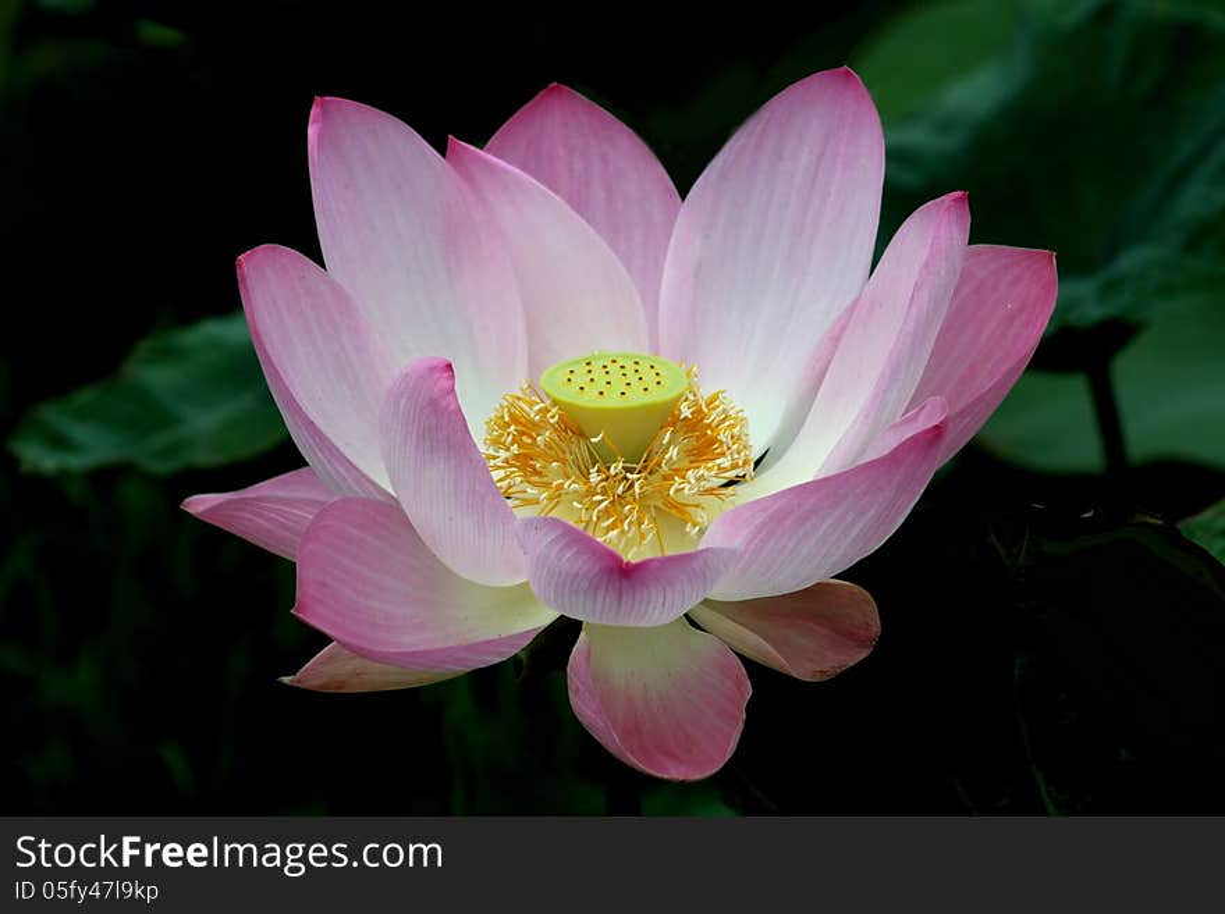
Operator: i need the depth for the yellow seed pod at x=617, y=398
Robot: 19.8 in
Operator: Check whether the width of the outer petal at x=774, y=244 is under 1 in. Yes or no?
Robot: no
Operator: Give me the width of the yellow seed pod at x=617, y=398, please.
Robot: 1.2 in
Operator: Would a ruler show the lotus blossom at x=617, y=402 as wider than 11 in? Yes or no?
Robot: no
